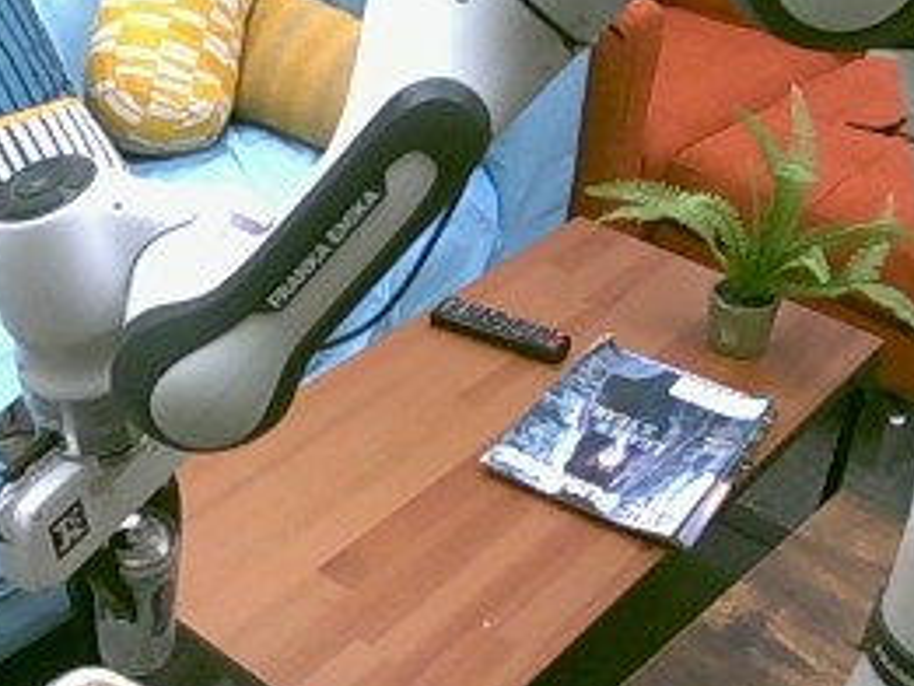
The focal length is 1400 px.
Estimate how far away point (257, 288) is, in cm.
72.6
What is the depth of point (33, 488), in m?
0.863
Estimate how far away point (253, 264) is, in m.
0.728
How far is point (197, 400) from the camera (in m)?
0.745
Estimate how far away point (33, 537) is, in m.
0.863
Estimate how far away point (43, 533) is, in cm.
87.0
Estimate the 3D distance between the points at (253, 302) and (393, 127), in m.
0.116
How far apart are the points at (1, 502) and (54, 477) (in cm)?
3.6
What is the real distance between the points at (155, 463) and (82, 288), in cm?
18.7
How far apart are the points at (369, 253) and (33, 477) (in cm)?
28.1
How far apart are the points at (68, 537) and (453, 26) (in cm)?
41.0
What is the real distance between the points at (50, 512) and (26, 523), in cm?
2.0
